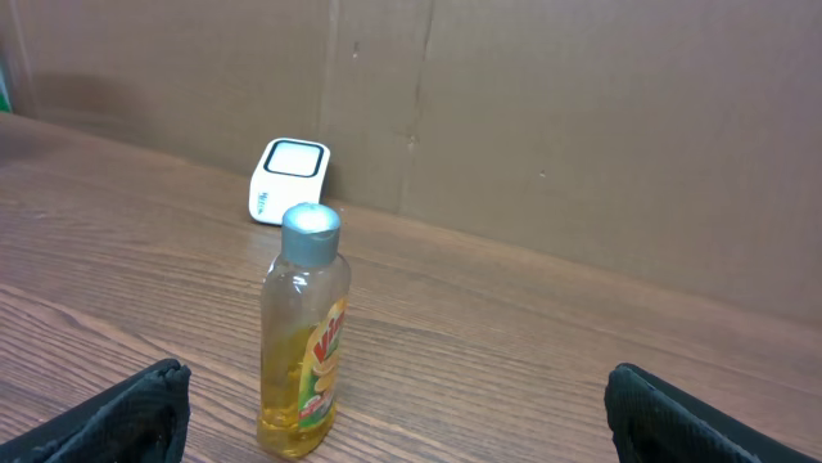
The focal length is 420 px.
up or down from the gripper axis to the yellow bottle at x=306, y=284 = down
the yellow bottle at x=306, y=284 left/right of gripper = left
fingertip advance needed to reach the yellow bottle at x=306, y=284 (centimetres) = 12
